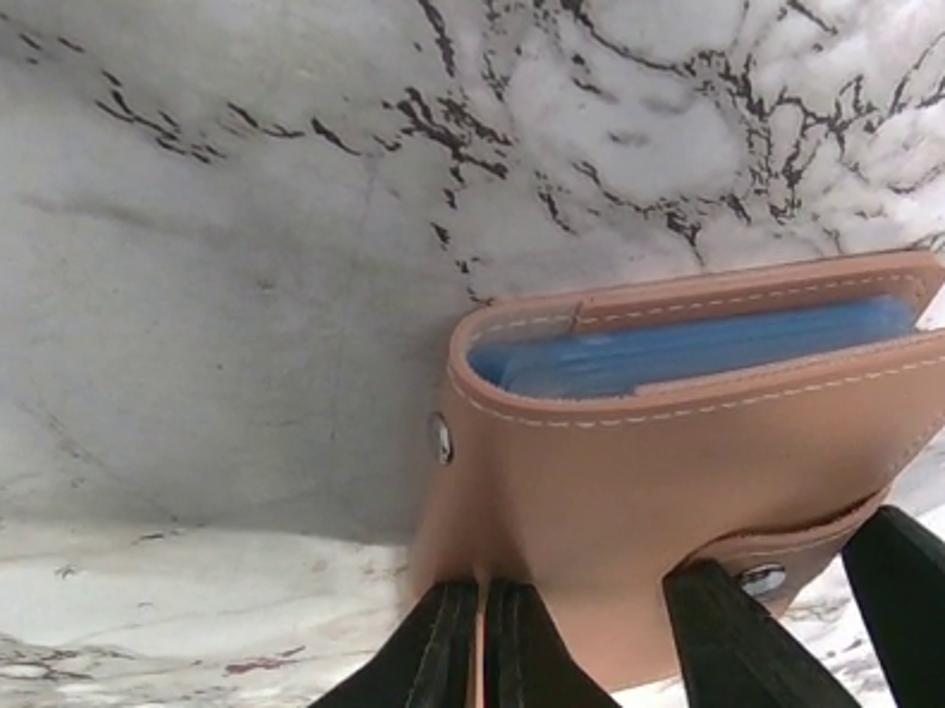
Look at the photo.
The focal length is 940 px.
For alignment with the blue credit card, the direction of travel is right.
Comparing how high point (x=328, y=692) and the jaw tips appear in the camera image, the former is lower.
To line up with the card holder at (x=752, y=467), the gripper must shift right.
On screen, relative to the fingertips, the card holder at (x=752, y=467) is higher.
